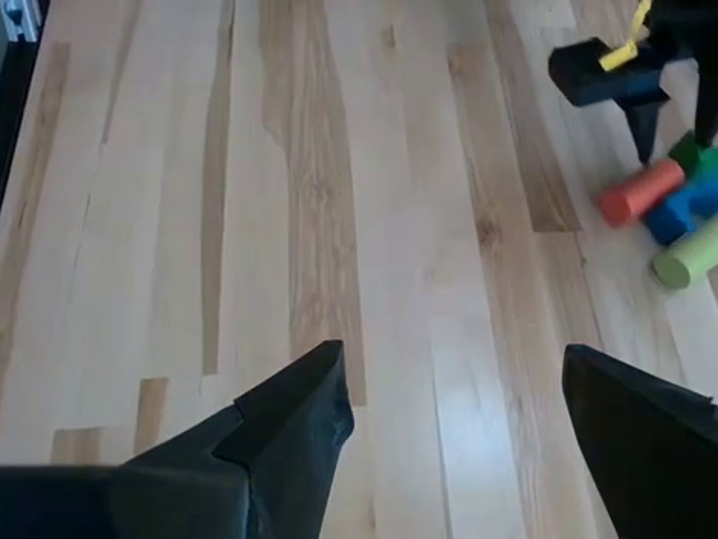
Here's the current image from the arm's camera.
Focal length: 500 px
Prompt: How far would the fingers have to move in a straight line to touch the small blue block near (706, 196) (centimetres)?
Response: Close to 35.7 cm.

